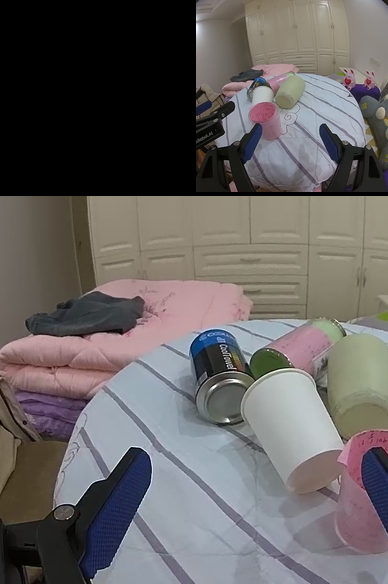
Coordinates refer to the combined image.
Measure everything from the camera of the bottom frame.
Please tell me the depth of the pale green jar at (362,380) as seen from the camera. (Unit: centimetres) The range from the camera to the pale green jar at (362,380) is 23.2 cm.
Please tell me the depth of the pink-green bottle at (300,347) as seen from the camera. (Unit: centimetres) Seen from the camera, the pink-green bottle at (300,347) lies at a depth of 30.0 cm.
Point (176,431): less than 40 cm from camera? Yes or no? Yes
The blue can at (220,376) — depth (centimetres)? The blue can at (220,376) has a depth from the camera of 27.3 cm.
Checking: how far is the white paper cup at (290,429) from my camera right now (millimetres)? The camera is separated from the white paper cup at (290,429) by 205 mm.
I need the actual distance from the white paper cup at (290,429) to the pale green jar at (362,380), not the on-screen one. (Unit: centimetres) Between the white paper cup at (290,429) and the pale green jar at (362,380), the distance is 9.1 cm.
